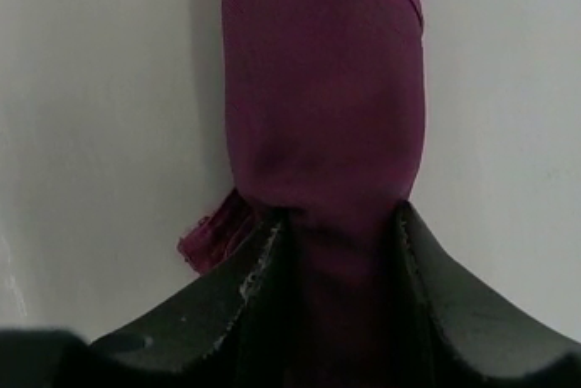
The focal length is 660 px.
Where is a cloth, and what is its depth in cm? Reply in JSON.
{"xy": [323, 9], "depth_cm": 13.8}
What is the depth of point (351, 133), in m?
0.14
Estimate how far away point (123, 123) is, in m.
0.14
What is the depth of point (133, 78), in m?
0.14
